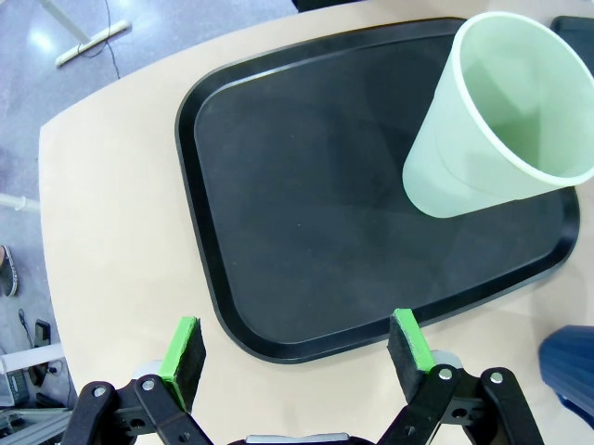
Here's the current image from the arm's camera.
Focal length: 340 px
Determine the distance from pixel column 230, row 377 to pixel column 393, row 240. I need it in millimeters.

180 mm

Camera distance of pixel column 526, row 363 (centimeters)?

24.1 cm

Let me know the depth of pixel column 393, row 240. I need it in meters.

0.264 m

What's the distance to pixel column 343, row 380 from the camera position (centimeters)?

25.7 cm

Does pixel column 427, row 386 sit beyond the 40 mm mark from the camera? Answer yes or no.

Yes

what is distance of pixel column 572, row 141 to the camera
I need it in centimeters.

12.8 cm

